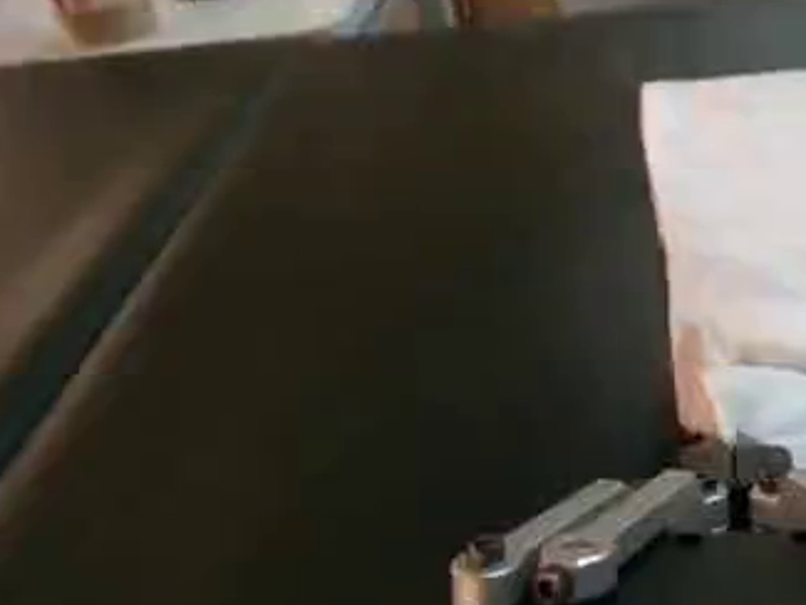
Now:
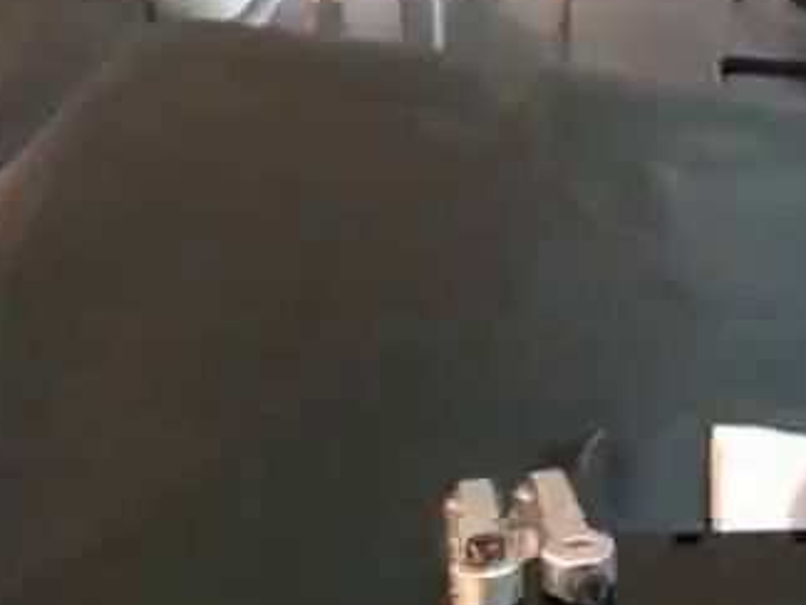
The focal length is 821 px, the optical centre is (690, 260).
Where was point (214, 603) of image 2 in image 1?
[416, 205]
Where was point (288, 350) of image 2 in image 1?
[424, 134]
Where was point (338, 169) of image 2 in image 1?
[429, 72]
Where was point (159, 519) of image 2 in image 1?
[383, 188]
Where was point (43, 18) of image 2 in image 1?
[254, 51]
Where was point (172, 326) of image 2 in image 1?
[366, 137]
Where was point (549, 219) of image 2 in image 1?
[544, 68]
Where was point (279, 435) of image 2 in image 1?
[428, 158]
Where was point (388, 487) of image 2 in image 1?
[483, 163]
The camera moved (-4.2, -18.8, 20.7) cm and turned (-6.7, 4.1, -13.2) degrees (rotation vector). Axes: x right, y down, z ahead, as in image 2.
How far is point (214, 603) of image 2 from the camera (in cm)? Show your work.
Match in image 1: (416, 205)
Lens distortion: small
With the camera's turn undone = (416, 205) rotated by (6.7, -4.1, 13.2) degrees = (376, 34)
Shift in y = 34 − 603 = -569 px
Pixels from centre = 34 − 260 = -226 px
Depth = (focal length × move down − pixels from centre × move ahead) / shift = (821 × (-18.8) − (-226) × 20.7) / (-569) = (-15434.8 − (-4678.2)) / (-569) = -10756.6 / (-569) = 18.9 cm
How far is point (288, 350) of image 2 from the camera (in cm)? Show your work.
Match in image 1: (424, 134)
Lens distortion: small
With the camera's turn undone = (424, 134) rotated by (6.7, -4.1, 13.2) degrees = (398, -39)
Shift in y = -39 − 350 = -389 px
Pixels from centre = -39 − 260 = -299 px
Depth = (focal length × move down − pixels from centre × move ahead) / shift = (821 × (-18.8) − (-299) × 20.7) / (-389) = (-15434.8 − (-6189.3)) / (-389) = -9245.5 / (-389) = 23.8 cm
